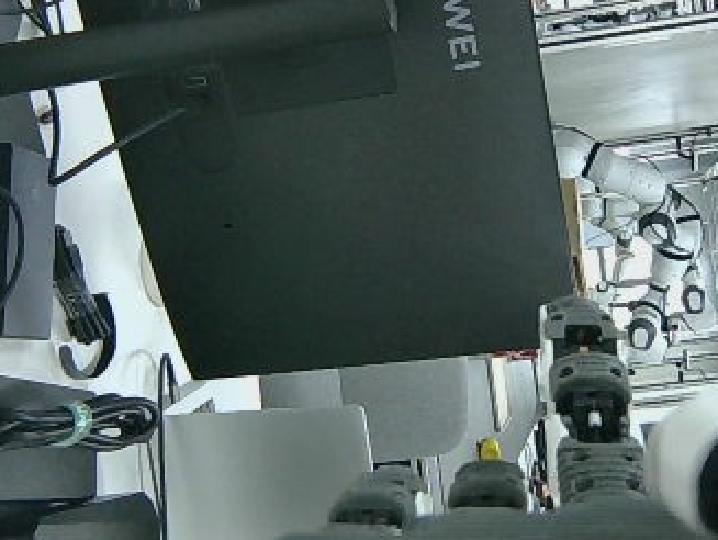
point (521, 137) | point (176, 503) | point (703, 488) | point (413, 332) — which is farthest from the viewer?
point (176, 503)

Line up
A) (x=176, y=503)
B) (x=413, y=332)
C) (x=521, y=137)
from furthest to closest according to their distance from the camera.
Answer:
(x=176, y=503)
(x=413, y=332)
(x=521, y=137)

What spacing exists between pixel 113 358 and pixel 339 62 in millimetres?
343

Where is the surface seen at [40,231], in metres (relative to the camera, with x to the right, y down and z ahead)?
(-0.222, -0.028, 0.750)

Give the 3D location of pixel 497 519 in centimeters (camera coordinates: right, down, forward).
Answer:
(1.5, 2.7, 10.8)

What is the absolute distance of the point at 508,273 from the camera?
27.72 inches

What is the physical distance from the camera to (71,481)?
2.546ft

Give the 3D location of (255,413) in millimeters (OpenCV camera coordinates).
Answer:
(-89, 125, 915)

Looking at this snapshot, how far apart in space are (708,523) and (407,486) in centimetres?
8.9

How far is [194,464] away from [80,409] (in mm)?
207

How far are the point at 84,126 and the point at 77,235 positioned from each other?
0.104 m

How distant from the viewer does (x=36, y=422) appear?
693 millimetres

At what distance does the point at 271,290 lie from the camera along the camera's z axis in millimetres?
770

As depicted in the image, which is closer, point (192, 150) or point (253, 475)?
point (192, 150)

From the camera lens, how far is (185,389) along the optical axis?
1.038 m

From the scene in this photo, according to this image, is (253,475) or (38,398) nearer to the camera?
(38,398)

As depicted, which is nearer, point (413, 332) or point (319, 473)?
point (413, 332)

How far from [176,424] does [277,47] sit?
1.304ft

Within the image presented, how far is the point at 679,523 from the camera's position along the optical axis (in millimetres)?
103

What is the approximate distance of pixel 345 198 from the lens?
2.378ft

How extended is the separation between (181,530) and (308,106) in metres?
0.380

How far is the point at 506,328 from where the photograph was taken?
0.721m

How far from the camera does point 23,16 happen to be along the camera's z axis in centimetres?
84.3
